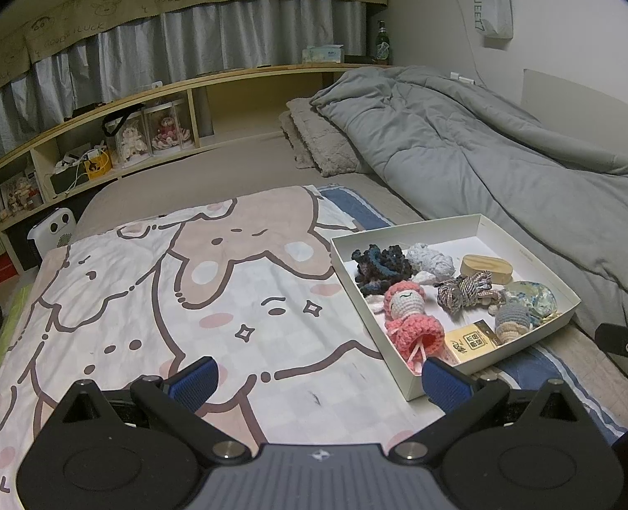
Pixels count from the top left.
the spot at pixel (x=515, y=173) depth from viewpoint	510 millimeters
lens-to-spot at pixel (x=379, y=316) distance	396 millimeters
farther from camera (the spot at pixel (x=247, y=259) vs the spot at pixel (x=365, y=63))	The spot at pixel (x=365, y=63)
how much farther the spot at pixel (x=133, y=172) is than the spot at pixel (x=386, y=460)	988 millimeters
